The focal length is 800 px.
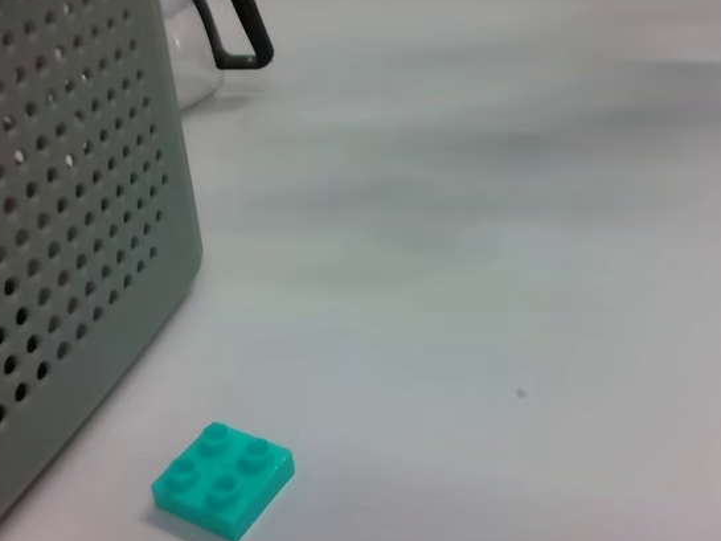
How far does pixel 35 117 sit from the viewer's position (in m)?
0.232

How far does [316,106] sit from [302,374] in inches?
10.81

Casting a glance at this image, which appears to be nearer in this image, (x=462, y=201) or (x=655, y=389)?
(x=655, y=389)

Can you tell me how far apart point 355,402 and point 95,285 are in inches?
3.81

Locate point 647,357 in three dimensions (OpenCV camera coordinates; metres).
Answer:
(0.101, 0.031, 0.291)

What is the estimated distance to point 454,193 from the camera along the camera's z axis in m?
0.408

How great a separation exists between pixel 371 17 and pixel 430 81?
0.563ft

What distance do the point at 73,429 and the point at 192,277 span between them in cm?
9.4

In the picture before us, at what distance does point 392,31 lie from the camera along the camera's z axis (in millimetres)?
652

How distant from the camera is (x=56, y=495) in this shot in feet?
0.831

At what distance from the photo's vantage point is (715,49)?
550mm

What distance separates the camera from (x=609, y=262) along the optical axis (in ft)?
1.129

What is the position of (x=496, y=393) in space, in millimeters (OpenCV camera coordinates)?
(47, 43, 280)

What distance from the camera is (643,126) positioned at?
0.457m

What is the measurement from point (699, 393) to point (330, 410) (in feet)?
0.404

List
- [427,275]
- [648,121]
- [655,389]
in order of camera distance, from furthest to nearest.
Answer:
[648,121]
[427,275]
[655,389]

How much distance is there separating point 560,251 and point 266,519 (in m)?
0.182

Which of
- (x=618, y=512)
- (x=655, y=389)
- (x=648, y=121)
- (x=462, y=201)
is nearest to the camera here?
(x=618, y=512)

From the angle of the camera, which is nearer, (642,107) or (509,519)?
(509,519)

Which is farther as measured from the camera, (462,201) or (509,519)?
(462,201)

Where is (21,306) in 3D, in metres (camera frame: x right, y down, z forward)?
(-0.098, 0.010, 0.232)

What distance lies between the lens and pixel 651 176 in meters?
0.406

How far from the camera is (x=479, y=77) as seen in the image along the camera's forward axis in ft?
1.789
